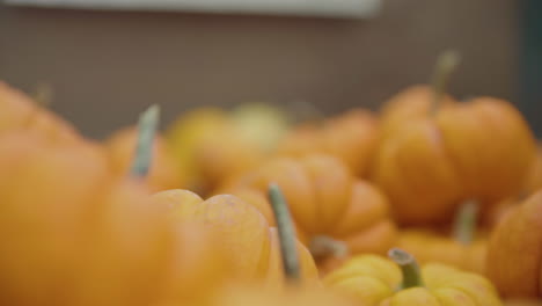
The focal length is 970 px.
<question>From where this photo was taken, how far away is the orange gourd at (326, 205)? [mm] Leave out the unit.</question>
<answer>458</answer>
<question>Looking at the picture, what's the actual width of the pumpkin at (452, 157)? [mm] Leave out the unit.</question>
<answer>85</answer>
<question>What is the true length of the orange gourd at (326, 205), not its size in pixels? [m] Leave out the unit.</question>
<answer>0.075</answer>
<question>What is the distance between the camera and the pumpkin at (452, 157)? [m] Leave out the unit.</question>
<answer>0.502</answer>
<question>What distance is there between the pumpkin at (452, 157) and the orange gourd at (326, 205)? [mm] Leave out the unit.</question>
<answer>84</answer>
